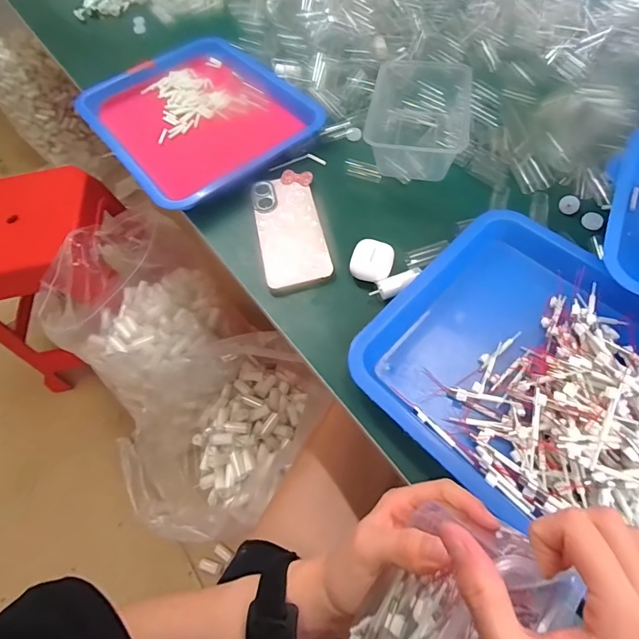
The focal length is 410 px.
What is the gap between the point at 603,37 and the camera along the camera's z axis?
578mm

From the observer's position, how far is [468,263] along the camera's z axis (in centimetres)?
44.0

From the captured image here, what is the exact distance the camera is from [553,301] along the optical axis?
16.20 inches

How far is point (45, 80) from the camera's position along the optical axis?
1.379 m

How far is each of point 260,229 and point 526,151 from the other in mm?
354

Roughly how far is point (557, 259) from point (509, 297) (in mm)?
69

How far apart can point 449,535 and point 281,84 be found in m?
0.618

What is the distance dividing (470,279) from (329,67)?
408 mm

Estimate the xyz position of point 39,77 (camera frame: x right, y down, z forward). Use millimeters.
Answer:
(-959, -836, 1366)

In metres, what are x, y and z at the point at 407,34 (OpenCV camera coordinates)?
(0.147, -0.473, 0.620)

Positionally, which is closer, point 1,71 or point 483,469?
point 483,469

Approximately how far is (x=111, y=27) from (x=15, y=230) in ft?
1.683

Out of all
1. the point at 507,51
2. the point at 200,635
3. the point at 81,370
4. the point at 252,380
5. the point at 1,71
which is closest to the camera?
the point at 200,635

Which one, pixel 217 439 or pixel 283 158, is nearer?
pixel 283 158

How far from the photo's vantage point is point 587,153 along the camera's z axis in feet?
1.580

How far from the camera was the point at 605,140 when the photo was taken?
0.485m

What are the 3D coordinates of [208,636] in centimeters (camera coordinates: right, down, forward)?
(-7.2, 20.7, 31.2)

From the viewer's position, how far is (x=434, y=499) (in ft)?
0.959

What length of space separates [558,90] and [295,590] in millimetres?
686

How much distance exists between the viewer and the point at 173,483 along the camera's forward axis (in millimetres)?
839

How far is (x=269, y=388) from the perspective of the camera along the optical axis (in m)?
0.929

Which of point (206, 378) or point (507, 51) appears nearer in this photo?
point (507, 51)

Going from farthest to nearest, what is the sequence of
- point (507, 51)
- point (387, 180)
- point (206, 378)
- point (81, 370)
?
point (81, 370) > point (206, 378) > point (507, 51) > point (387, 180)
